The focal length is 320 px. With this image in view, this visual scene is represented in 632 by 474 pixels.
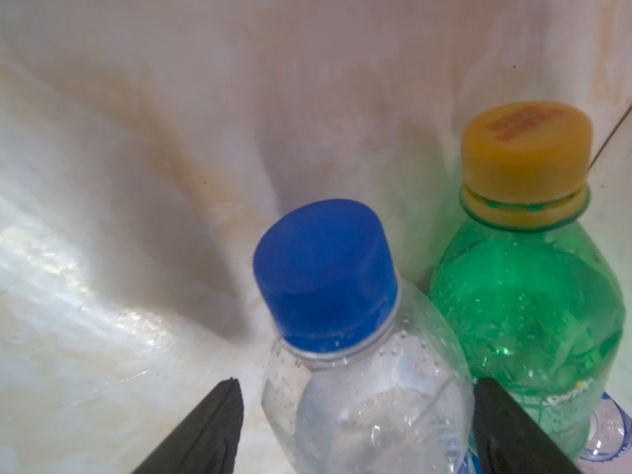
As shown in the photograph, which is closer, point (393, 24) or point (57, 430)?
point (393, 24)

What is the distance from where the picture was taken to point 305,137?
84 mm

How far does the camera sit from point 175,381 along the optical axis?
0.11m

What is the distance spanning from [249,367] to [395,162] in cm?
8.5

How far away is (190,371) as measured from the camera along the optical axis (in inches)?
4.46

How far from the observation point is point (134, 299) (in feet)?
0.30

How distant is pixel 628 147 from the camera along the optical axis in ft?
0.41

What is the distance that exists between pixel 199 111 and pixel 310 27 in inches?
1.21

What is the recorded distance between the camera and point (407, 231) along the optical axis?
11.6 cm

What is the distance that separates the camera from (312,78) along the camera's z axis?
0.254ft

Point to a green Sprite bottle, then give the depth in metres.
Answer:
(526,301), 0.088 metres

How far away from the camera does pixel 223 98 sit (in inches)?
2.90

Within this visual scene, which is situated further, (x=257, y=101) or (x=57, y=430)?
(x=57, y=430)

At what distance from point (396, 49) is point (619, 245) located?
132 millimetres

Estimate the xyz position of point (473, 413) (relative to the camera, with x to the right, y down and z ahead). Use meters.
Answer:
(0.046, 0.048, 0.092)

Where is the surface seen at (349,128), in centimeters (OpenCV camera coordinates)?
(1.0, -2.8, 8.7)

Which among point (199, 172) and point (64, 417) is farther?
point (64, 417)

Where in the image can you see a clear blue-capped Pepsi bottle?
(366, 391)

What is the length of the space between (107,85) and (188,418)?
7.0cm
